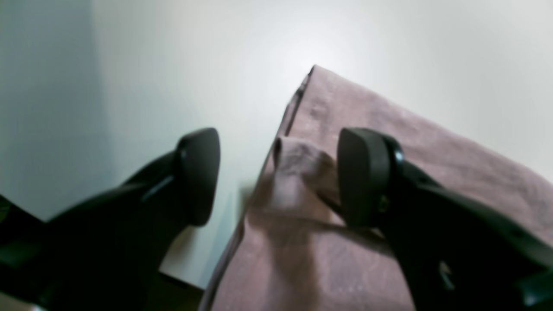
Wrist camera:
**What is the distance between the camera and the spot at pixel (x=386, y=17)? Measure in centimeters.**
18.0

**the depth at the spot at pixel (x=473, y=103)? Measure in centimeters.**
18.2

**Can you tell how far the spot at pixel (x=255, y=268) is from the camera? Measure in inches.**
5.5

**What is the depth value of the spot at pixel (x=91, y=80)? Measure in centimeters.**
14.3

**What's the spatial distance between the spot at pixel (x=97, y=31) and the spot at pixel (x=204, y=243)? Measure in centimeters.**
15.0

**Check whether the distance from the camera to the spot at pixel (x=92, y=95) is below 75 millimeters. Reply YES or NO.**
NO

